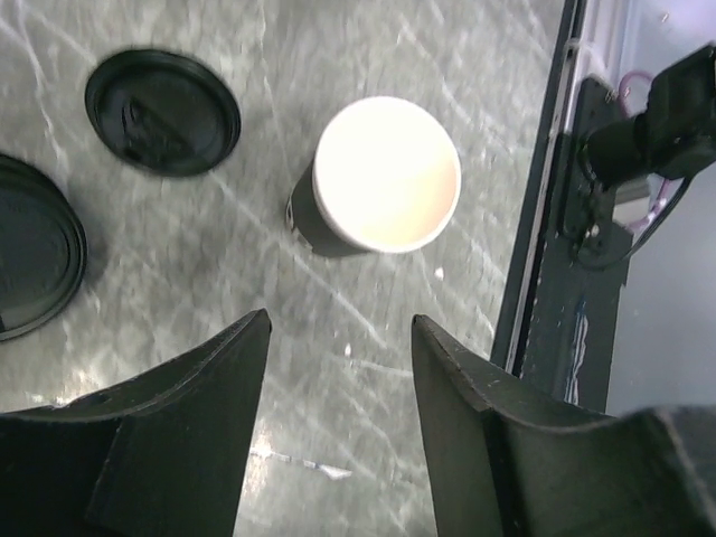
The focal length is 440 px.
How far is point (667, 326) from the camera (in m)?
0.50
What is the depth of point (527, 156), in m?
0.44
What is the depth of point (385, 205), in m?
0.24
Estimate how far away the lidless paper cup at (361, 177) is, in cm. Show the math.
Actual size ≈ 8.3 cm
Opposite edges: (314, 153), (447, 220)
Size in the image = √((447 - 314)² + (220 - 153)²) = 149 px
Depth = focal length × actual size / size in the image = 440 × 8.3 / 149 = 24.5 cm
